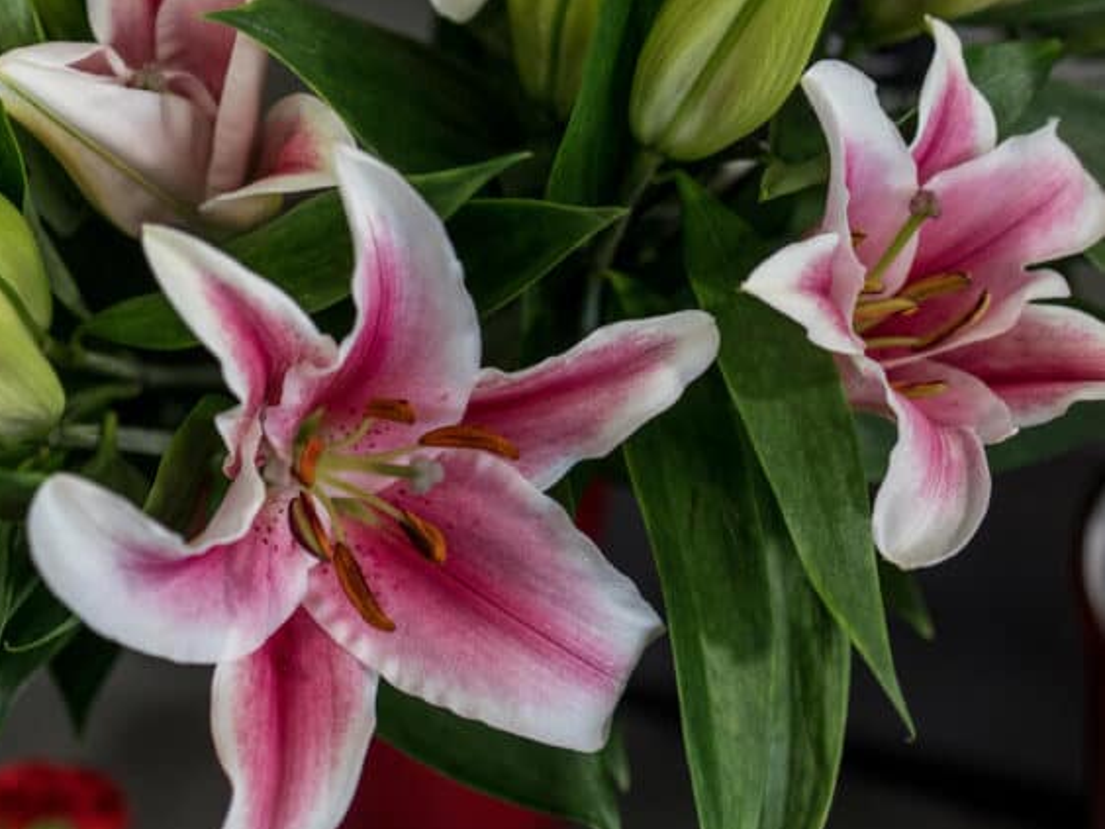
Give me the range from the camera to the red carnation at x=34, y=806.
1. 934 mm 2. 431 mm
1
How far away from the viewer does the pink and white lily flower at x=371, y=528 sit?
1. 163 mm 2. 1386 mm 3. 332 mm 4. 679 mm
4
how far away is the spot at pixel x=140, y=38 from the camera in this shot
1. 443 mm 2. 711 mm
2
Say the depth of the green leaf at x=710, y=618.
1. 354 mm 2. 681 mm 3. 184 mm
2
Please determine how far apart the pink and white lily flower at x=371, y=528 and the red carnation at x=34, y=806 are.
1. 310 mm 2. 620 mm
1
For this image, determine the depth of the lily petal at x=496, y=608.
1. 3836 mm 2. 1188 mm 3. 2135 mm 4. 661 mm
4
